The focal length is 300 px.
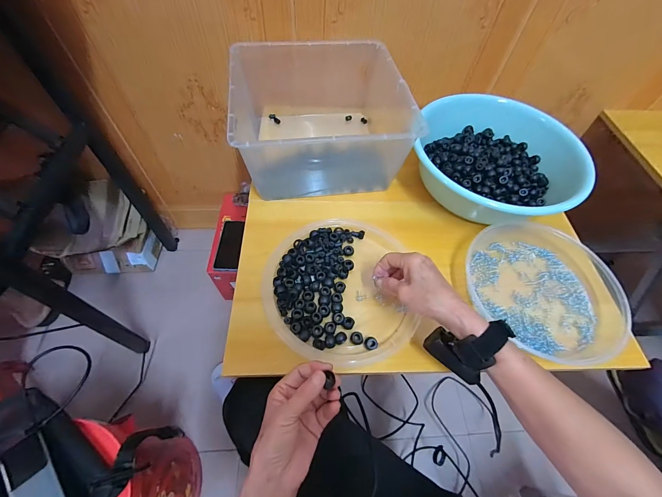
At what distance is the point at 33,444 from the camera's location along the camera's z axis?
16.46 inches

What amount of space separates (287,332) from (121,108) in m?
0.683

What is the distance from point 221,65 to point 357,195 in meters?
0.398

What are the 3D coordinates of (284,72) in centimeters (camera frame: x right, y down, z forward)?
(-9.5, -35.8, 61.1)

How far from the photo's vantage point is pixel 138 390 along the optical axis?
0.802m

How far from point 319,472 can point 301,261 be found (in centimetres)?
28.6

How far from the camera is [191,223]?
107.7 cm

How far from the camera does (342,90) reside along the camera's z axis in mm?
666

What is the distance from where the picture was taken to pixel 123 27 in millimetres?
562

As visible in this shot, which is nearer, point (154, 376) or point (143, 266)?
point (154, 376)

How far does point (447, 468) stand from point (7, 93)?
1173 millimetres

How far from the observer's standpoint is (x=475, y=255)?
0.499 metres

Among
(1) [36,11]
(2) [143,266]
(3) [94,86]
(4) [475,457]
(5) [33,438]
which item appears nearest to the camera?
(5) [33,438]

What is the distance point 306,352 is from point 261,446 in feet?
0.419

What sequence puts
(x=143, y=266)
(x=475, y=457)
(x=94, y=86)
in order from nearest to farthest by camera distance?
1. (x=94, y=86)
2. (x=475, y=457)
3. (x=143, y=266)

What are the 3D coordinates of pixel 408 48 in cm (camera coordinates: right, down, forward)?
(16.0, -41.4, 62.2)

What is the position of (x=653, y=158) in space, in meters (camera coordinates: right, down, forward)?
(0.731, -0.203, 0.681)

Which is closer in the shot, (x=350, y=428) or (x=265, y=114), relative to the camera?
(x=350, y=428)

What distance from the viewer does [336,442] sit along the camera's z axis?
0.416 m

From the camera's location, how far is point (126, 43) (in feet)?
1.916

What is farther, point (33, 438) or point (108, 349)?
point (108, 349)

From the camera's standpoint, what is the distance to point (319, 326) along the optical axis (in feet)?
1.368

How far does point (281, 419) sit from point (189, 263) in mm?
866
